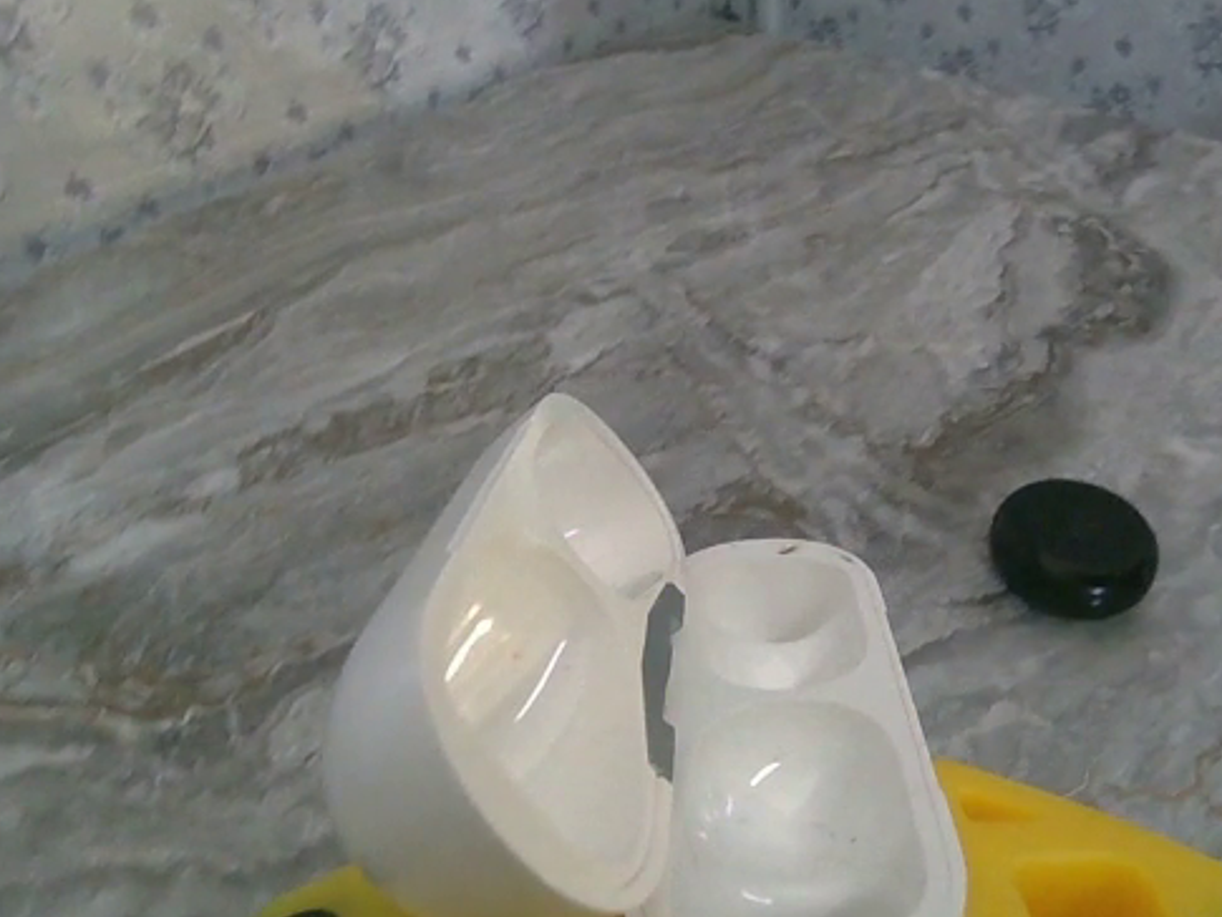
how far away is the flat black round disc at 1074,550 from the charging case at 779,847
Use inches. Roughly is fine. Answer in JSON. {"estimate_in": 10}
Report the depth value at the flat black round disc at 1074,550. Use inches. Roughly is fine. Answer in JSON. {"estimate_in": 11}
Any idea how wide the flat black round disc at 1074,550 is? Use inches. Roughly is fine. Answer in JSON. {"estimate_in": 2}
